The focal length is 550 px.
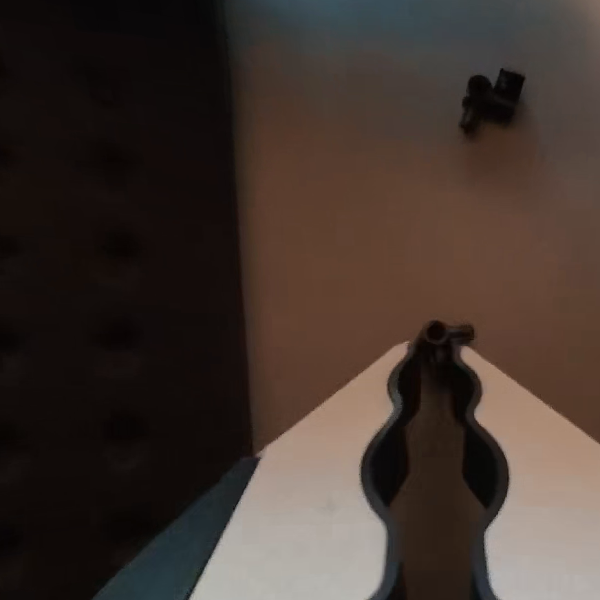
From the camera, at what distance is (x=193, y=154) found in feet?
0.532

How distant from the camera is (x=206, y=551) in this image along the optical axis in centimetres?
7.8

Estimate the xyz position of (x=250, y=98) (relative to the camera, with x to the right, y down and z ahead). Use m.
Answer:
(-0.010, -0.055, 0.184)

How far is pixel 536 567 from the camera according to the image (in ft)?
0.210

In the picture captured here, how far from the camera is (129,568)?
0.078 m

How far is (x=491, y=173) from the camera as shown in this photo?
0.167 meters

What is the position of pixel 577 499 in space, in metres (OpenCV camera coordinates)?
(0.042, 0.031, 0.074)

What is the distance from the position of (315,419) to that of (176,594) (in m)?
0.041

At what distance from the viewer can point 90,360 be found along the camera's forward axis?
0.459ft

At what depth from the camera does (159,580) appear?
0.075 m

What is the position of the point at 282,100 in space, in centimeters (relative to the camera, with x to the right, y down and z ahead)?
(-0.1, -5.5, 18.2)

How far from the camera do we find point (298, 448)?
9.7 centimetres

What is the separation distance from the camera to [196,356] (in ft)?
0.470
